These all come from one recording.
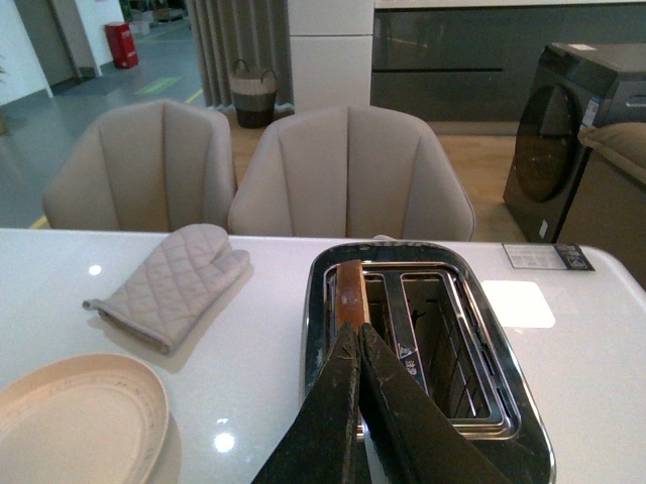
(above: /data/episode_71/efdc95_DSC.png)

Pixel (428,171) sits 832 millimeters from the camera.
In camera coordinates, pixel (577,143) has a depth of 1614 millimeters.
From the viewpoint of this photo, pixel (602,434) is 438 millimeters away.
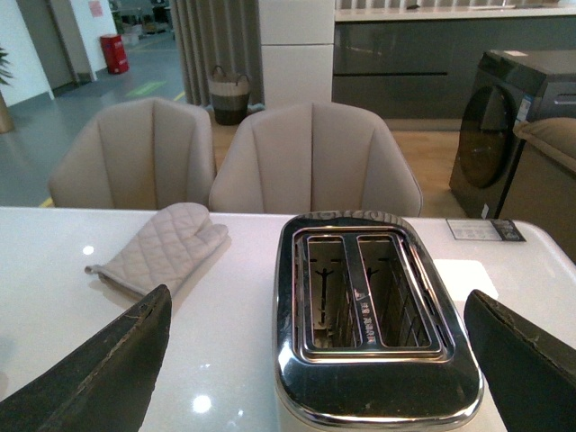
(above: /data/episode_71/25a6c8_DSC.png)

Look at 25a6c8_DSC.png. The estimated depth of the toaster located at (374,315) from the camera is 294 millimeters.
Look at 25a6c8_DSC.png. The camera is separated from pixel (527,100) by 1532 millimeters.
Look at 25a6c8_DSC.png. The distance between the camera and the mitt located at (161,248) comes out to 633 millimeters.
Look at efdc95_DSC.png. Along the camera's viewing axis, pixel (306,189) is 868 millimeters out.
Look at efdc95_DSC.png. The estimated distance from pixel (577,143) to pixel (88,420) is 1849 millimeters.
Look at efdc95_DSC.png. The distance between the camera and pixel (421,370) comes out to 278 millimeters.
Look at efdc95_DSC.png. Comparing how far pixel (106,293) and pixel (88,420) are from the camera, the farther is pixel (106,293).
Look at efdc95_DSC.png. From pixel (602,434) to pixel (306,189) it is 642 millimeters.
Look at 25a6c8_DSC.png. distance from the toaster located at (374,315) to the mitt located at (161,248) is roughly 450 millimeters
